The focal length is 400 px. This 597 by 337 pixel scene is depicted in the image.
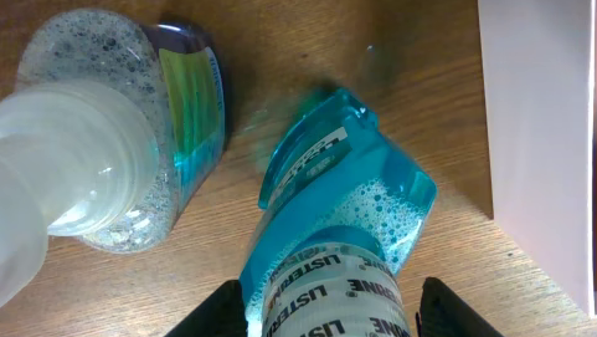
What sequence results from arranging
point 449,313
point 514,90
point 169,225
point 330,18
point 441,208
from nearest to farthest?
point 449,313, point 169,225, point 514,90, point 330,18, point 441,208

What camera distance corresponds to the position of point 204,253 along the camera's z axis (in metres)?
0.260

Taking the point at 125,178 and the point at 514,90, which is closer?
the point at 125,178

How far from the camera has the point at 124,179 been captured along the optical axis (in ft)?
0.382

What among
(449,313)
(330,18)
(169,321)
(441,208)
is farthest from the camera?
(169,321)

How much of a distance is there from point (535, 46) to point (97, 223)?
0.562ft

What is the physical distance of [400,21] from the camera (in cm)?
21.4

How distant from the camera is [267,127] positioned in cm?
23.4

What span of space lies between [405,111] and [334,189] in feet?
0.435

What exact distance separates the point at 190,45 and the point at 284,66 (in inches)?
2.33

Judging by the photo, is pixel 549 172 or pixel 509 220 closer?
pixel 549 172

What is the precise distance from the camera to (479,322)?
0.069m

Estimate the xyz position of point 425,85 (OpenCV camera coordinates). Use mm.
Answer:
(72, -47, 223)

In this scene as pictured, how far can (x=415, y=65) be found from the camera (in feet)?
0.722

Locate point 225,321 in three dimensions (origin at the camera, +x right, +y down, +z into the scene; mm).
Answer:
(-14, 30, 81)

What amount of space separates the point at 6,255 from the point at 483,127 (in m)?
0.226

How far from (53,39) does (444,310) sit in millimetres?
132

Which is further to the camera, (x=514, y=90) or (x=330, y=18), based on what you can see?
(x=330, y=18)

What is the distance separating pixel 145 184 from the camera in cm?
12.8

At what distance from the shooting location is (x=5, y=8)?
22.1cm

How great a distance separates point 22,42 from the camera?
22.6cm

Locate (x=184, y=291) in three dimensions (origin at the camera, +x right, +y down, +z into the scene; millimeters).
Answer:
(-73, 79, 269)

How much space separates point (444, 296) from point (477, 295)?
0.215m
